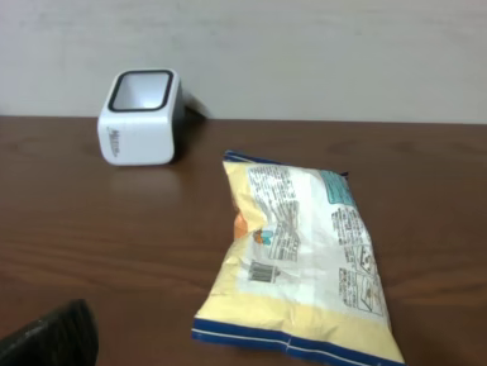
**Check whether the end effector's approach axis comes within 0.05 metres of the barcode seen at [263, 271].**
no

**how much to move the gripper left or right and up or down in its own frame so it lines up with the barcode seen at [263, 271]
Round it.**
Move the gripper 0.02 metres left and 0.09 metres down.

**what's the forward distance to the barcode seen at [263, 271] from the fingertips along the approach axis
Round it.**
0.15 metres ahead.

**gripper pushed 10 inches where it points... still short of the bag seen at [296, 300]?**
no

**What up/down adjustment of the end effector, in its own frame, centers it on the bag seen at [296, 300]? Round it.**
For the arm to point straight at the bag seen at [296, 300], its up/down shift in the gripper's frame is 0.10 metres down.

